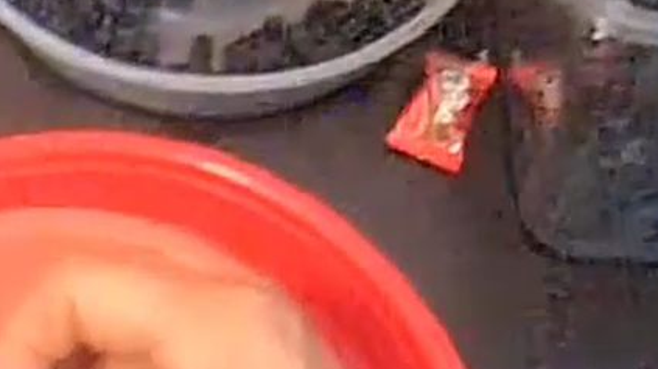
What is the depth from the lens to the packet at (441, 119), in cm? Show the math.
Edges: (462, 57), (421, 163)
Real span across the view ≈ 4.4 cm
Span in pixels = √((462 - 421)² + (163 - 57)²) = 114 px
Focal length ≈ 1170 px
Distance from the camera = focal length · real span / span in pixels = 1170 · 4.4 / 114 = 45.2 cm
